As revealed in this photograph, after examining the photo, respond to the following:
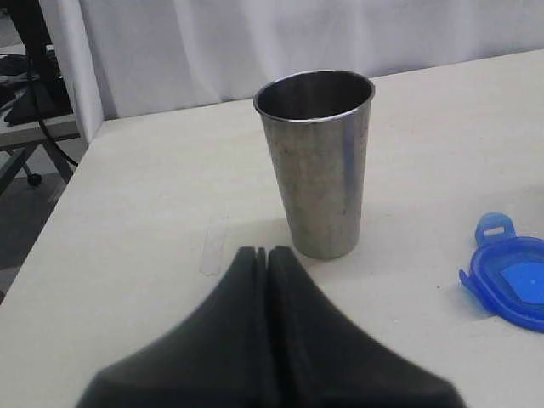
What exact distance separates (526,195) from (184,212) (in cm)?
33.4

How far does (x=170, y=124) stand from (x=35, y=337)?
369 mm

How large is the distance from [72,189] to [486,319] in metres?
0.468

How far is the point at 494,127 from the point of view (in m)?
0.491

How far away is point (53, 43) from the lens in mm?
578

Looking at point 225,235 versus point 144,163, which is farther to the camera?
point 144,163

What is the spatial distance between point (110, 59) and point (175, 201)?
0.288m

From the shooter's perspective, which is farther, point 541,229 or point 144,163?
point 144,163

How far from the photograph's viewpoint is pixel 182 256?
395 millimetres

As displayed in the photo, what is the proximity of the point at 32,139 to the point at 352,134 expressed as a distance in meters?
0.658

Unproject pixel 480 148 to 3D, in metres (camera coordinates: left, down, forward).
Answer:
(-0.230, -0.040, 0.462)

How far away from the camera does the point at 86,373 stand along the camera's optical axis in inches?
12.14

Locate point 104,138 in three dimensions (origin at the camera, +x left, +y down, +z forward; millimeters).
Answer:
(250, -69, 633)

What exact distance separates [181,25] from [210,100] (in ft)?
0.398

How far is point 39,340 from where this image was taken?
339 mm

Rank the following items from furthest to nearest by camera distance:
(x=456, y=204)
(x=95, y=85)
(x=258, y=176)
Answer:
(x=95, y=85) → (x=258, y=176) → (x=456, y=204)

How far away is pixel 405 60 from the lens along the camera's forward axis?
26.10 inches

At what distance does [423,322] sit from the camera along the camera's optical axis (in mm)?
299

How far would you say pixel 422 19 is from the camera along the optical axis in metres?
0.629

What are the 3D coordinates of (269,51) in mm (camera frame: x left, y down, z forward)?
(1, -202, 636)

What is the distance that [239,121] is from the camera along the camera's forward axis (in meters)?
0.611

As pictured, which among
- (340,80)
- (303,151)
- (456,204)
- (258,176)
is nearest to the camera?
(303,151)

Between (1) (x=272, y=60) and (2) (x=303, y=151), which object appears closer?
(2) (x=303, y=151)
